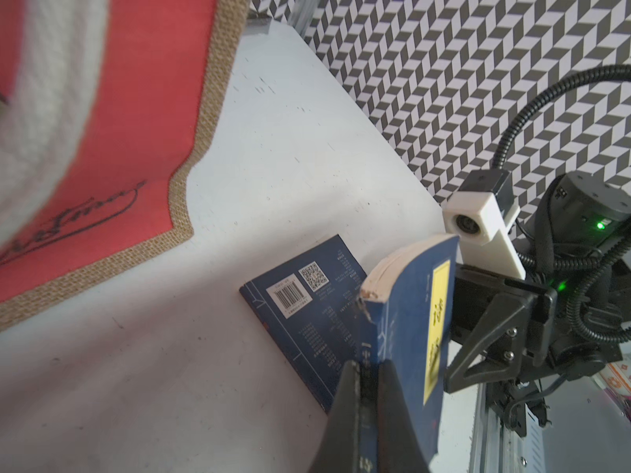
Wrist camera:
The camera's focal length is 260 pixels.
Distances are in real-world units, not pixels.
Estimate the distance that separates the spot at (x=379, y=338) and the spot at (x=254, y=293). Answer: approx. 17.8 cm
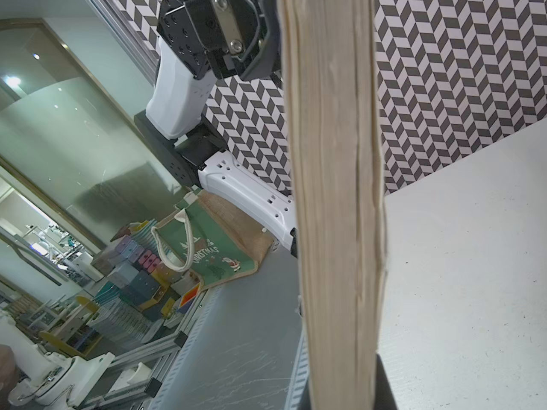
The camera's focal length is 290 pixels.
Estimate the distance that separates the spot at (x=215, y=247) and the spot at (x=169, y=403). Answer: approx. 32.0 cm
